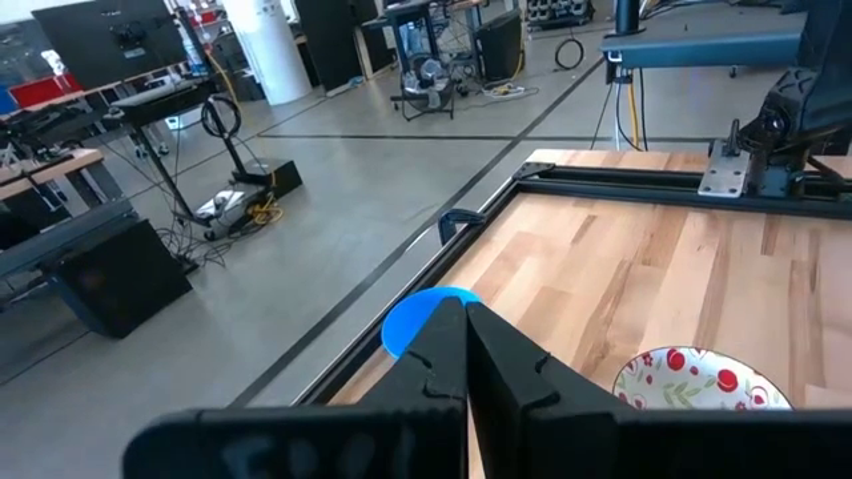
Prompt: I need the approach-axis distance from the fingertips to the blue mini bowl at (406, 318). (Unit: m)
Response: approx. 0.359 m

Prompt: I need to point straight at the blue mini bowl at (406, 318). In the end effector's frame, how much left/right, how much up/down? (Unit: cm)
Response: 3.9 cm to the left, 20.6 cm down

